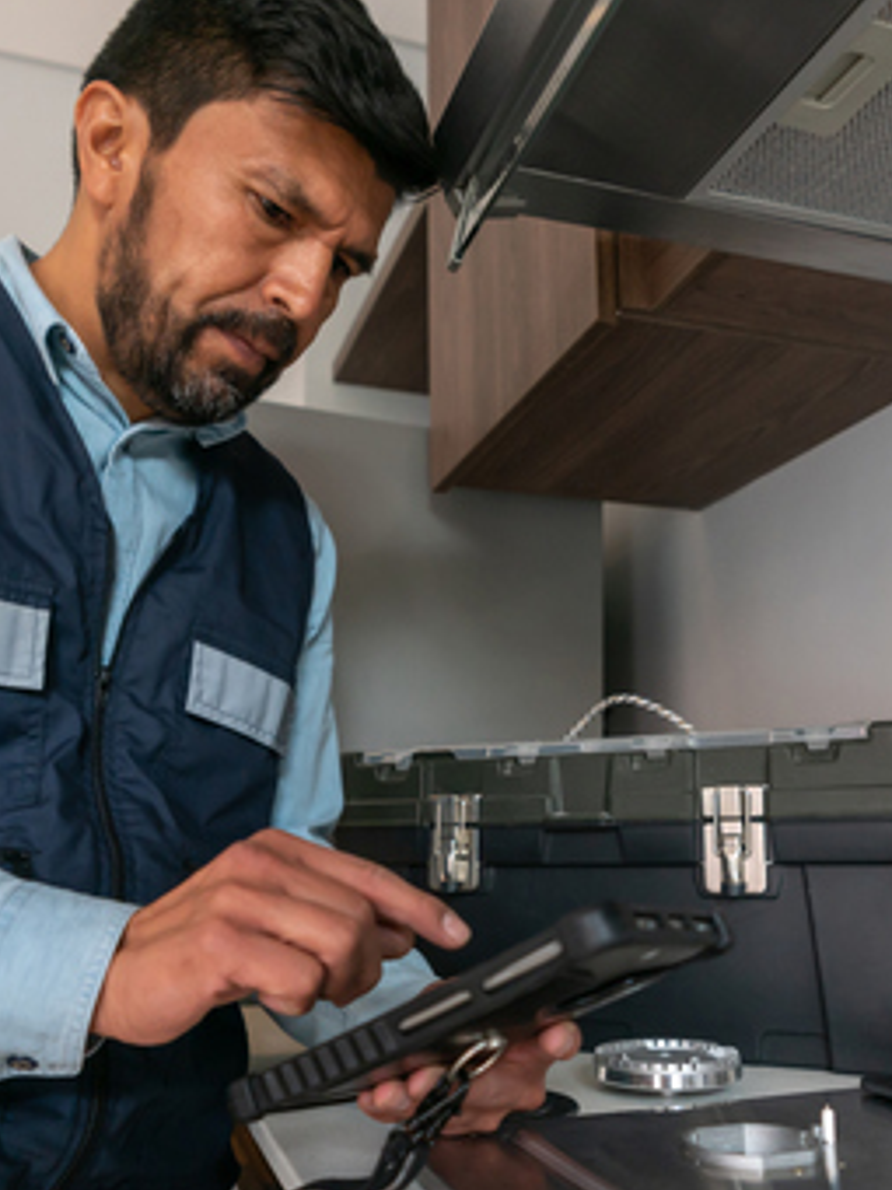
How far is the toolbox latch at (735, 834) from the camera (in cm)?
93.1
